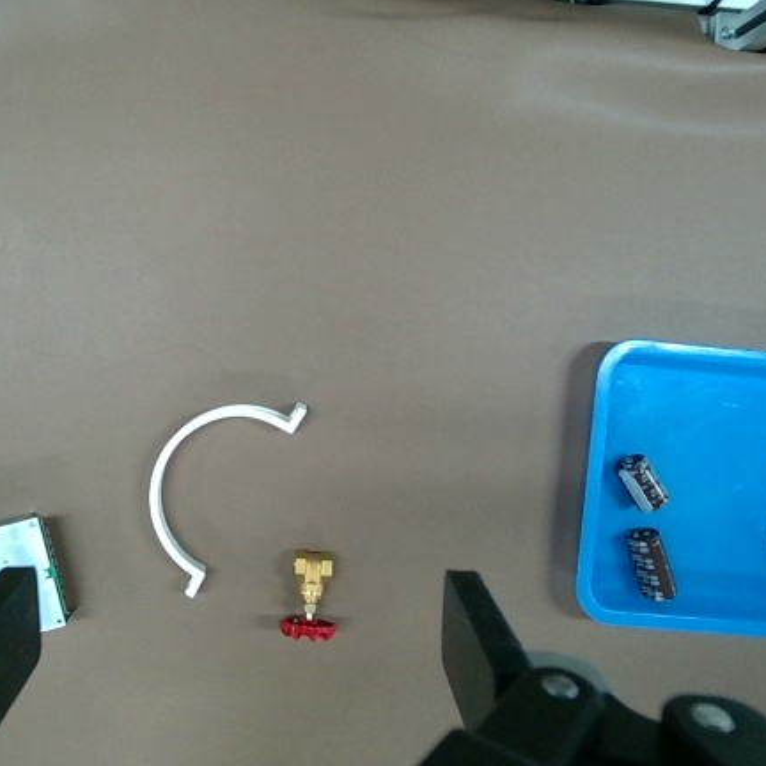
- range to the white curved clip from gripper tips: 450 millimeters
